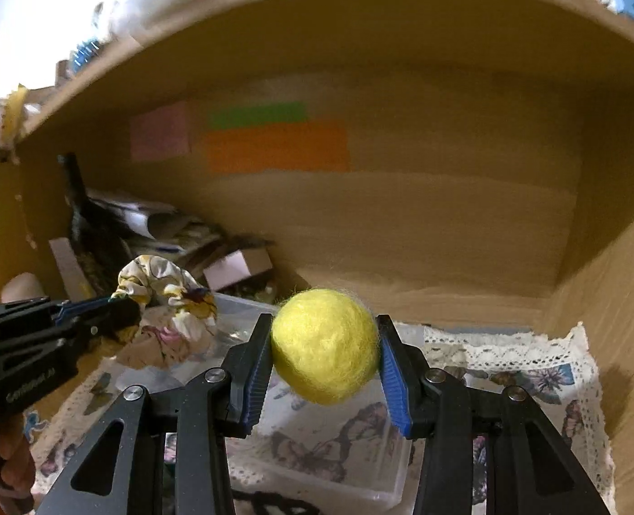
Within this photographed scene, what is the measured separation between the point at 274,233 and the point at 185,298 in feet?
0.774

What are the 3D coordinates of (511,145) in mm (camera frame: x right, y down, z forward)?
(228, -131, 250)

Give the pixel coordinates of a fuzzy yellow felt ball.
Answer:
[326, 344]

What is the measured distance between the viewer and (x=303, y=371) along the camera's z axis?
95mm

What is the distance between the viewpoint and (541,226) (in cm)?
27.7

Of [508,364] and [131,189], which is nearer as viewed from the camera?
[508,364]

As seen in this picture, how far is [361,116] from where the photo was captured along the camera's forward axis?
0.962 feet

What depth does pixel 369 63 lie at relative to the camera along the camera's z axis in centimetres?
24.9

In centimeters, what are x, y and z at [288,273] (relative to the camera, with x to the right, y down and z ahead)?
(-4.3, 2.5, 42.4)

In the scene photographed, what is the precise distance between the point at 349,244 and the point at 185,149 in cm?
29.0

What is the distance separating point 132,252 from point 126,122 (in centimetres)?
26.2

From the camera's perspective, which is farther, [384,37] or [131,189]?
[131,189]

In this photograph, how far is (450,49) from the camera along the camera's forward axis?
0.167m

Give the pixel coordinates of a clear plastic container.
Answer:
[330,467]

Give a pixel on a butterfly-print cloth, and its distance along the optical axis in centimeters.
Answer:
[534,376], 22.7 centimeters

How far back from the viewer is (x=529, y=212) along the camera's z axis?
10.89 inches

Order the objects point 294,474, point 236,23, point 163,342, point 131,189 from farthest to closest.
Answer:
point 131,189 > point 294,474 > point 163,342 > point 236,23

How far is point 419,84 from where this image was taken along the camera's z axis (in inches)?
10.01

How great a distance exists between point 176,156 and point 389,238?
1.138ft

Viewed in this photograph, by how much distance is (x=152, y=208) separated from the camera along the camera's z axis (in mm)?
318
